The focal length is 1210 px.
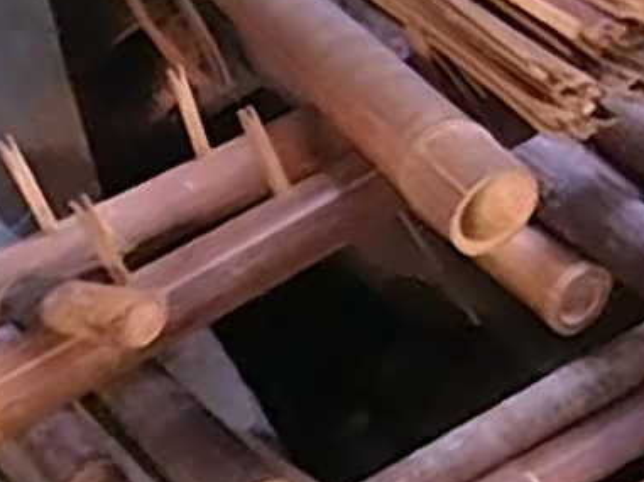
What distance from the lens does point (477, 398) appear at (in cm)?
205.3

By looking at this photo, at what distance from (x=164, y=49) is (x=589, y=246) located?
0.612 meters

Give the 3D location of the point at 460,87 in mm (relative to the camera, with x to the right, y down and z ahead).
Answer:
(110, -121, 950)

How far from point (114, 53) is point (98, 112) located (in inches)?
3.76

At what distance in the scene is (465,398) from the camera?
6.782 feet

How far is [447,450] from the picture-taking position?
138.5 centimetres

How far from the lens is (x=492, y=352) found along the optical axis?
202.9 centimetres

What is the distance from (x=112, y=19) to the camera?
164.4 centimetres

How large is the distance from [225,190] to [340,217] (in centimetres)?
12.3

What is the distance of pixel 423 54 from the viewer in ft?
3.134

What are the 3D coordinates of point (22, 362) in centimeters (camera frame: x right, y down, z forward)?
(-20.5, 8.2, 84.8)

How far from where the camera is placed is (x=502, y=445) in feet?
4.542

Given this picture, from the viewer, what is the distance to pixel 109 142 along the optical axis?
172.8 centimetres

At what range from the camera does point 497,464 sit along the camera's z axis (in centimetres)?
137.6

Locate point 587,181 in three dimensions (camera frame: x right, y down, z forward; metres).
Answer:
(0.312, -0.070, 1.419)
